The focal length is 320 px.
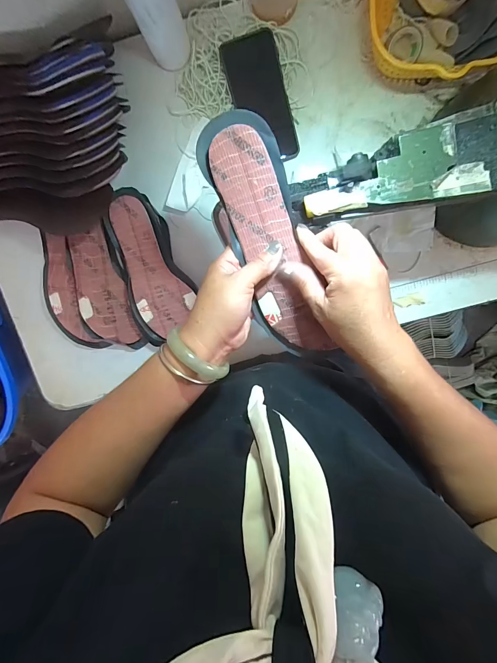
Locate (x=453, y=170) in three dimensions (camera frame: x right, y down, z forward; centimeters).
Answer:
(20.7, -16.2, 32.2)

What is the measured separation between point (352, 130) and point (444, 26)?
0.538ft

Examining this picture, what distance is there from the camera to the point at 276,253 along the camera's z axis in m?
0.31

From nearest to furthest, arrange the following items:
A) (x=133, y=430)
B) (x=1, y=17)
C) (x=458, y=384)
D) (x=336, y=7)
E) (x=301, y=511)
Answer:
(x=301, y=511) → (x=133, y=430) → (x=1, y=17) → (x=336, y=7) → (x=458, y=384)

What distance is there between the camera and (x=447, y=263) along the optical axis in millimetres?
517

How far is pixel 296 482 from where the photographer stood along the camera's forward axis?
171 mm

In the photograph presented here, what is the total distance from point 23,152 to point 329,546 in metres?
0.58

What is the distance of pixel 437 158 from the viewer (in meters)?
0.32

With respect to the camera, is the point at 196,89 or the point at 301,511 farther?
the point at 196,89

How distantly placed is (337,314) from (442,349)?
3.593 ft

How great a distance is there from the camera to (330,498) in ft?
0.55

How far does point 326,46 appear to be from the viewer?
46.6 cm

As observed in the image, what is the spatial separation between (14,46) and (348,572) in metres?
0.69

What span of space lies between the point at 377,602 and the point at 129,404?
23.6 cm

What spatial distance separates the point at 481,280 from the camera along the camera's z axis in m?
0.52

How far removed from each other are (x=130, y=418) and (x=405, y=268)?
0.47 metres

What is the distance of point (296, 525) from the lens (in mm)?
153

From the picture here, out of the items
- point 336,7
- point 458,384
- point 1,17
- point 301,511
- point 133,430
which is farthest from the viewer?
point 458,384

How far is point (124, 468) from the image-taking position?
0.28m

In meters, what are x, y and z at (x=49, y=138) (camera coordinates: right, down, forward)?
(-0.279, -0.270, 0.446)

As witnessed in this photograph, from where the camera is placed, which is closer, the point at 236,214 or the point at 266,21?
the point at 236,214

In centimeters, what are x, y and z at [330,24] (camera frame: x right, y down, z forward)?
(12.0, -44.5, 46.2)

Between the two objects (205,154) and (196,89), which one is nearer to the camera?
(205,154)
